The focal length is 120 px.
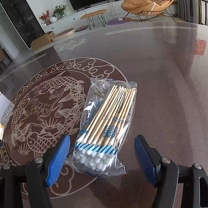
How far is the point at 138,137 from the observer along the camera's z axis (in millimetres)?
102

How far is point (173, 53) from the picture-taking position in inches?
8.11

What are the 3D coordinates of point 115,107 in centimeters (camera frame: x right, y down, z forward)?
(1.4, 0.4, 14.6)

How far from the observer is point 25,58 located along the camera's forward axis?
95.92 inches

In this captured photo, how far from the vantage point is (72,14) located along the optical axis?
2.064 meters

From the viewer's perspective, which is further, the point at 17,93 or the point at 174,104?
the point at 17,93

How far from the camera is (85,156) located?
0.112 meters

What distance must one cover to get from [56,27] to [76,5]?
0.722 meters

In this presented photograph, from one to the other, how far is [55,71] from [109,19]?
99.68 inches

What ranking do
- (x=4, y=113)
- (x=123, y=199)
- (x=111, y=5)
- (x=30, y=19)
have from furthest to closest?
(x=30, y=19)
(x=111, y=5)
(x=4, y=113)
(x=123, y=199)

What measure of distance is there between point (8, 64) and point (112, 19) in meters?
3.835

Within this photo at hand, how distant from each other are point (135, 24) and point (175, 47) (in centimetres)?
21.0

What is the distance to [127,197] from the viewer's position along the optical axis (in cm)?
9.7

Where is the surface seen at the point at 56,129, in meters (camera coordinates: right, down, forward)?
(-0.077, 0.040, 0.176)

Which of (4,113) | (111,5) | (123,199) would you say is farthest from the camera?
(111,5)

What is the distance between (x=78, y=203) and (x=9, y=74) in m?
0.673

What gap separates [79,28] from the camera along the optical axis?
7.358ft

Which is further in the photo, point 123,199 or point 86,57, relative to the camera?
point 86,57

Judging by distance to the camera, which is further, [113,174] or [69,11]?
[69,11]

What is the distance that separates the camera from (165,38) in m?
0.245

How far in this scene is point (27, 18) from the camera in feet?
6.623

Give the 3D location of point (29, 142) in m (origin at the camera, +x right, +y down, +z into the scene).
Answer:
(-0.134, 0.069, 0.175)

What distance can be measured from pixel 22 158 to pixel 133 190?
18.8 centimetres
